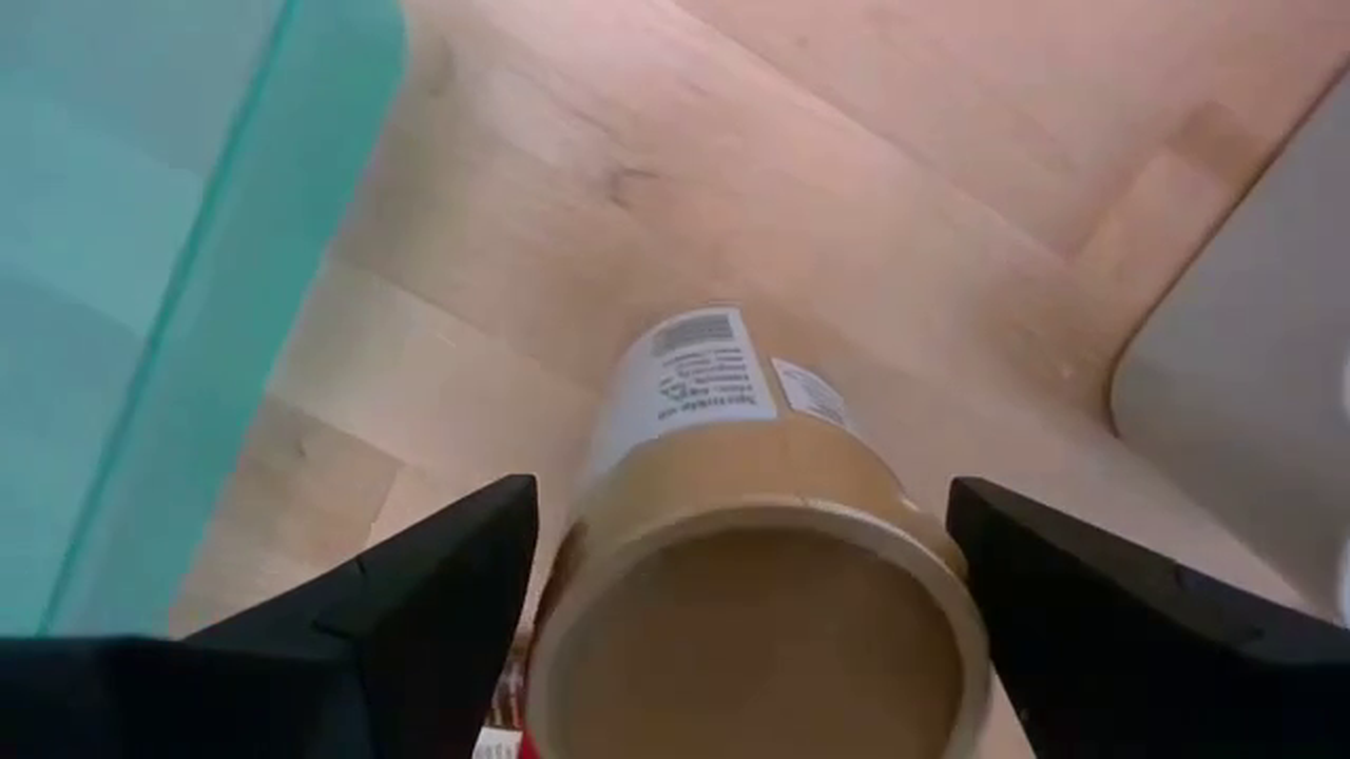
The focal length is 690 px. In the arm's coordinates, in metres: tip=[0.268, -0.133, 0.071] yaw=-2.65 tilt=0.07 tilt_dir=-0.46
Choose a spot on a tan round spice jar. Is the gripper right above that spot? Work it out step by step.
Tan round spice jar: pixel (743, 568)
Where the gripper would land: (745, 498)
Error right in the picture: about -0.002 m
Error up in the picture: about 0.003 m
Picture right, in the arm's axes = (cos(yaw), sin(yaw)) = (cos(-2.65), sin(-2.65)) = (-0.882, -0.472)
Picture up, in the arm's axes = (-sin(yaw), cos(yaw)) = (0.472, -0.882)
Move = error right * picture right + error up * picture up = -0.002 * (-0.882, -0.472) + 0.003 * (0.472, -0.882) = (0.003, -0.002) m
Target = tip + move = (0.268, -0.133) + (0.003, -0.002) = (0.271, -0.135) m
Length of the move = sqrt(0.003^2 + (-0.002)^2) = 0.004 m
Lined up (within 0.02 m)? 0.004 < 0.02, so yes
